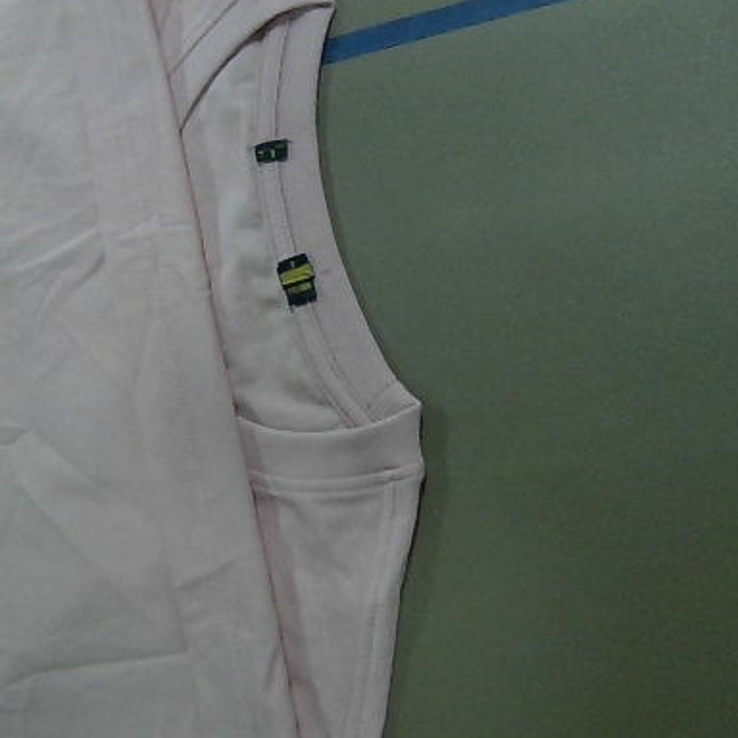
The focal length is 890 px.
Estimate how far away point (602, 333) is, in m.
0.28
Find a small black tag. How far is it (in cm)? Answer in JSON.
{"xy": [296, 271], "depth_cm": 31.6}
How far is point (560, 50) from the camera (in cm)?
30.0
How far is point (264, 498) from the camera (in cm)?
30.9
